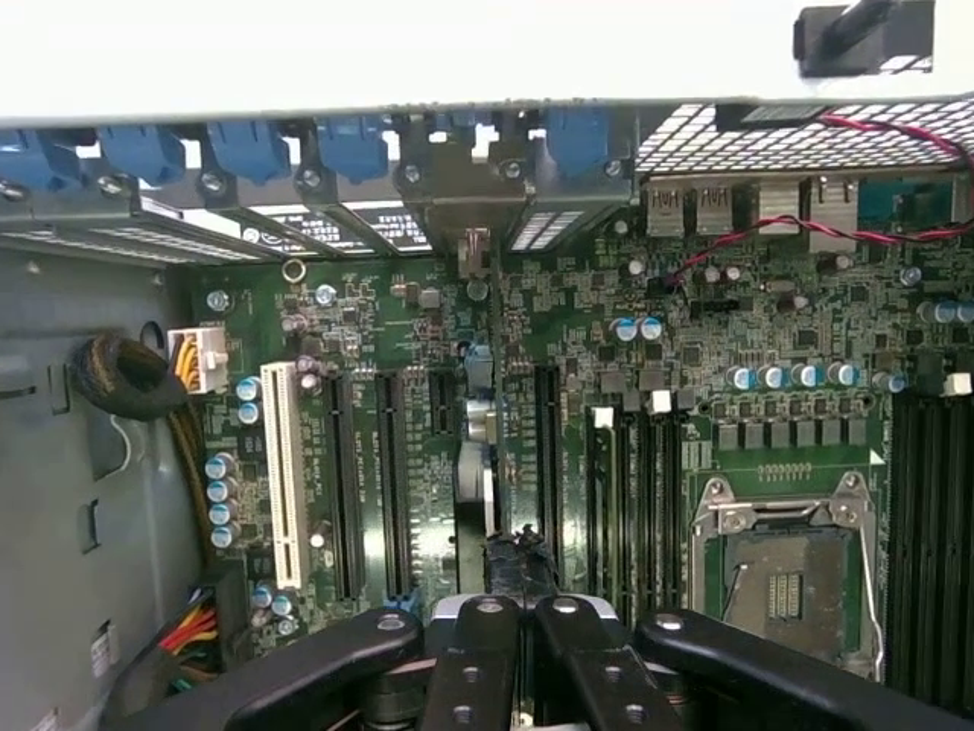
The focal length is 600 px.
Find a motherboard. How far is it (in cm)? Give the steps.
Position in the image: (691, 434)
Edge pixels: (204, 414), (914, 445)
Size in the image = sqrt((914 - 204)^2 + (445 - 414)^2) = 711 px
Actual size ≈ 28.3 cm
Distance = focal length * actual size / size in the image = 600 * 28.3 / 711 = 23.9 cm
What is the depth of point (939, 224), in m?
0.23
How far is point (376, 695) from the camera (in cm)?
9.2
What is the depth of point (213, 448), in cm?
23.5
